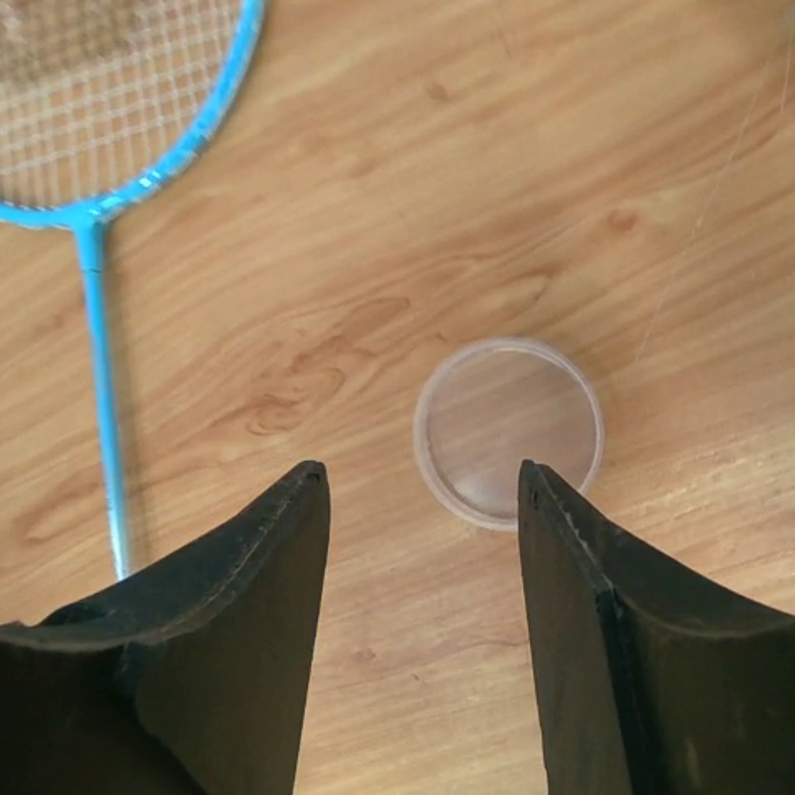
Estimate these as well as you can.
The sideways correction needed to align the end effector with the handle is one hundred thirty-six millimetres to the left.
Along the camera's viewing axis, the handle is two hundred ninety-six millimetres out.
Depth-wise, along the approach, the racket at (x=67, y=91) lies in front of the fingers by two hundred eighteen millimetres.
